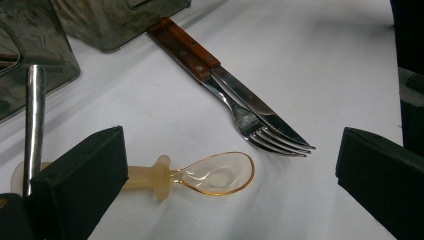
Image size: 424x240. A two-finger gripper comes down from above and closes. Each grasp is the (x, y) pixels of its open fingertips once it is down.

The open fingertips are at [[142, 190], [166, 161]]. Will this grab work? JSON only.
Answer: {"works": false, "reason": "too_narrow"}

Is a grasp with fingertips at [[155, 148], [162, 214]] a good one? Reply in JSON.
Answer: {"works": true}

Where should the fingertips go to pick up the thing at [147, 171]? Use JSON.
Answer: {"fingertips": [[120, 171], [261, 191]]}

